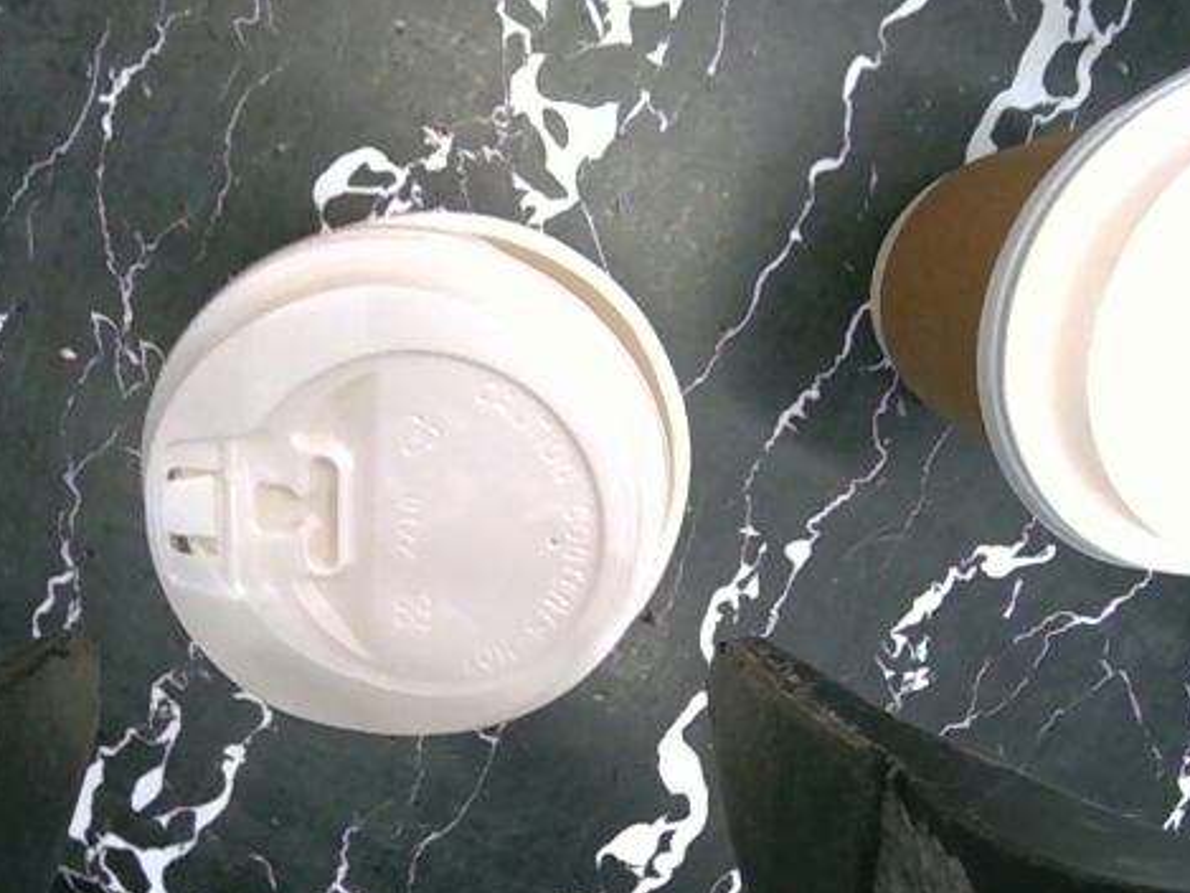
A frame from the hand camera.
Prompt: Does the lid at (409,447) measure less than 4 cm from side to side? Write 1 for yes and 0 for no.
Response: 0

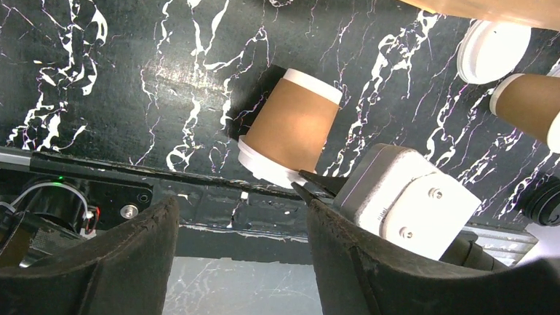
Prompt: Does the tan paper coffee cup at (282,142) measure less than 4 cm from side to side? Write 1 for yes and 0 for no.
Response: 0

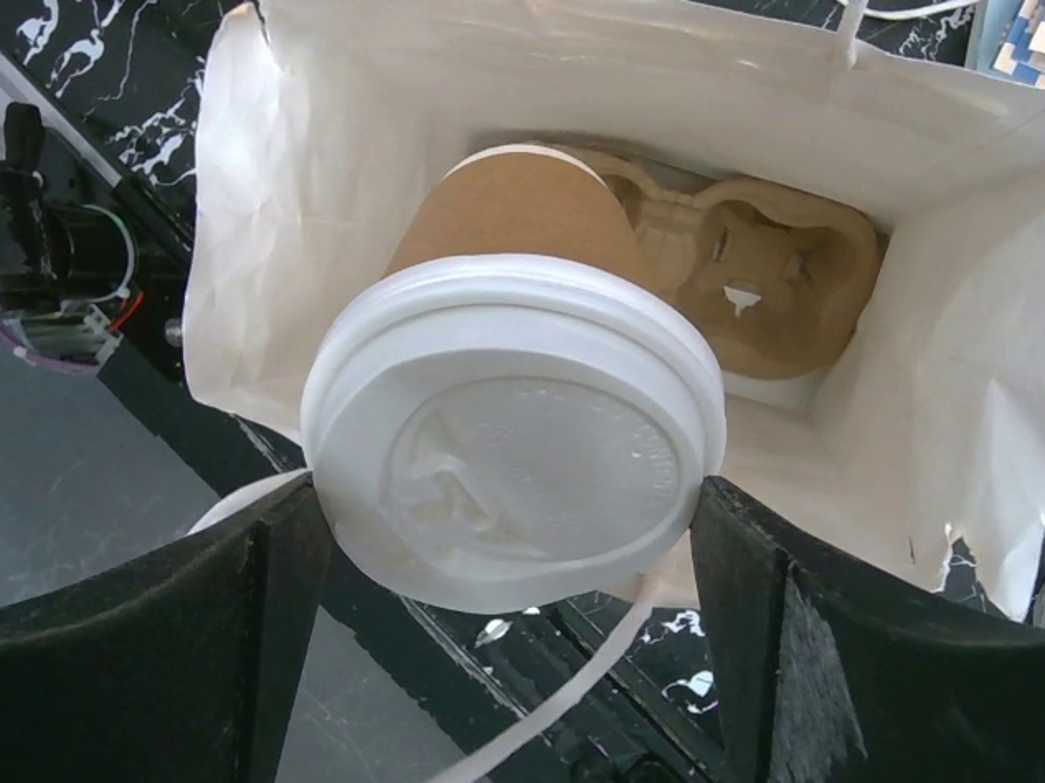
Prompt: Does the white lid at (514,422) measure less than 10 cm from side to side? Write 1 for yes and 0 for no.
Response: 1

